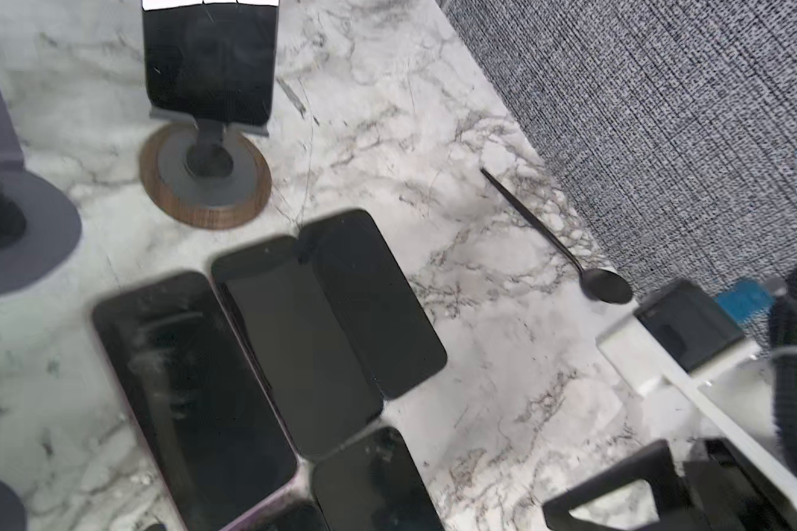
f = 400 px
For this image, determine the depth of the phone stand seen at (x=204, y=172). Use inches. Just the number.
11.8
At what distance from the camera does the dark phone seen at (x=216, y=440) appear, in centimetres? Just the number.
24.1
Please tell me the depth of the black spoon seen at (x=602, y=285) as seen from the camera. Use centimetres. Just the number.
44.0
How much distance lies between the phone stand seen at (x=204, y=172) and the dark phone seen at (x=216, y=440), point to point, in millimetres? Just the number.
182
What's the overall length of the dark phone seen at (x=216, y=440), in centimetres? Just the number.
14.3
